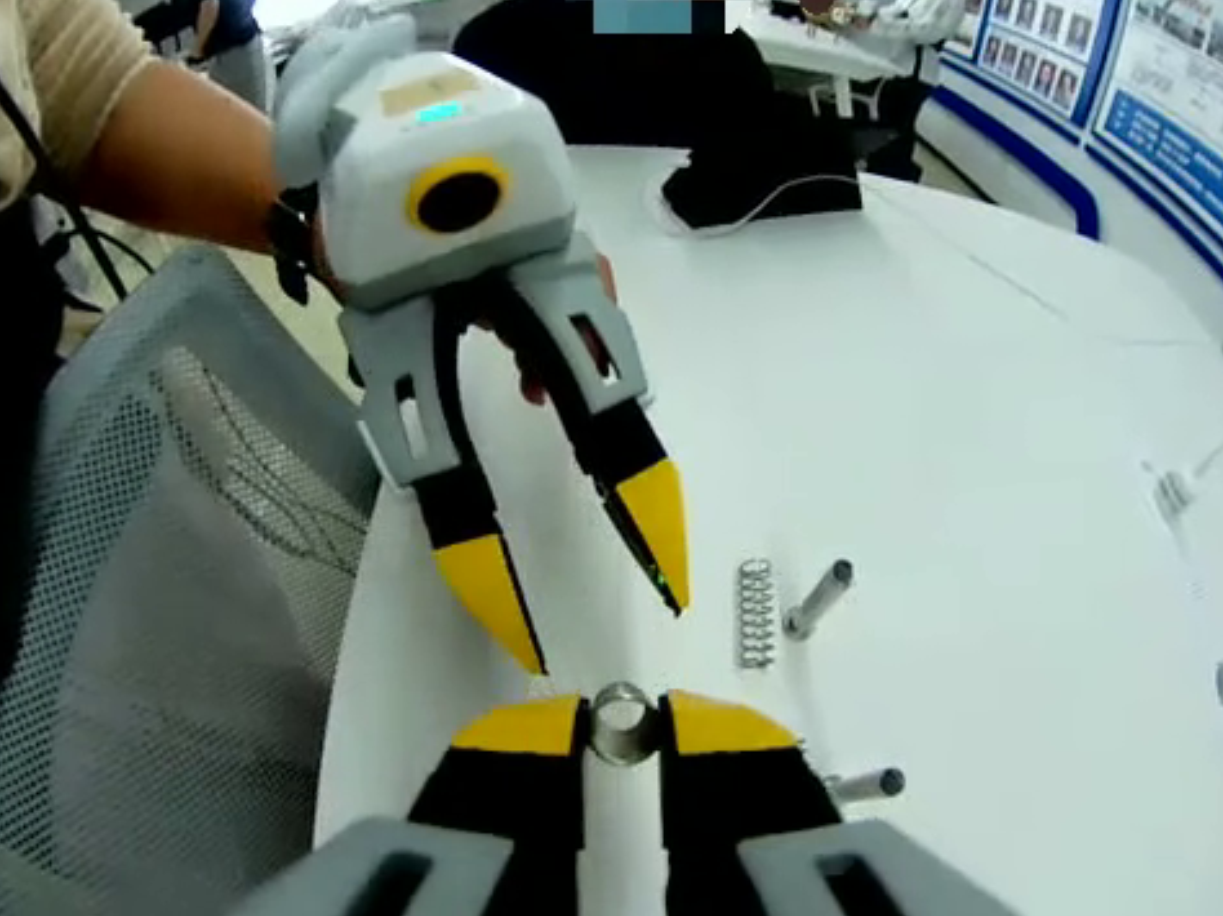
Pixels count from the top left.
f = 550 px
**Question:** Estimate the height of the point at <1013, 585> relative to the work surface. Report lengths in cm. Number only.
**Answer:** 0.0

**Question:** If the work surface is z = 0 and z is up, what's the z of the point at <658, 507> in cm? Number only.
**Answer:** 9.9

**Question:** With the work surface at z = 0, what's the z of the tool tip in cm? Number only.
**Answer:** 10.3

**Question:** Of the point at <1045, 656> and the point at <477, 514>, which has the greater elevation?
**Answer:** point at <477, 514>

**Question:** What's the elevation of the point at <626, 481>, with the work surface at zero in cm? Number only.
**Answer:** 10.4

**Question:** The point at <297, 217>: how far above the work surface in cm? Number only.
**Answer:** 14.8

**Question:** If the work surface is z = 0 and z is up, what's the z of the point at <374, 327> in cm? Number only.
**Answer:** 13.5

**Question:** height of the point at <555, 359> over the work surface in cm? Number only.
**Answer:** 12.1

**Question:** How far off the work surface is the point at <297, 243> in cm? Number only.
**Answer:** 13.8

